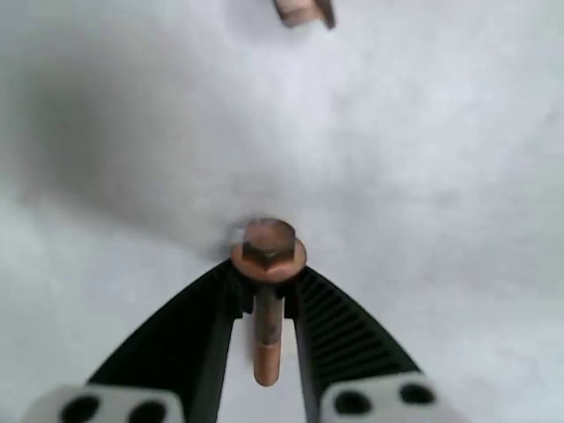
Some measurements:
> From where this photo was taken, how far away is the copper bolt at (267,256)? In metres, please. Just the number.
0.116
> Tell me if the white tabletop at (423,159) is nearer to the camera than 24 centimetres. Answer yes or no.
Yes
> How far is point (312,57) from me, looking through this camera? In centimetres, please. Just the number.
10.7
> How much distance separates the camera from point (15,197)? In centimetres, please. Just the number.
13.7
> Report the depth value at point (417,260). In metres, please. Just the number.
0.138
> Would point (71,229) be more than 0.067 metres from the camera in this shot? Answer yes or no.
Yes
